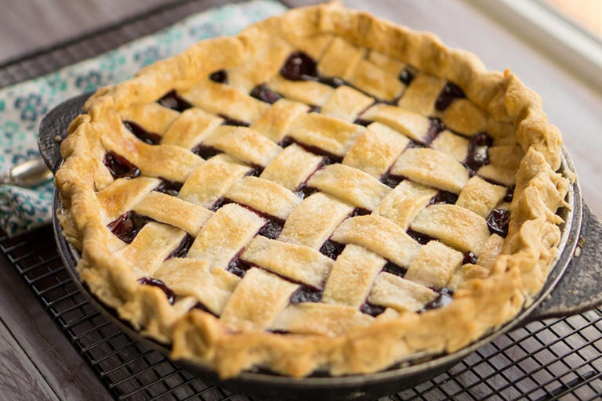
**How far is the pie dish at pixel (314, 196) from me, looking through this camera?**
0.566 m or so.

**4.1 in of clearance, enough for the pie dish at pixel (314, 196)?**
no

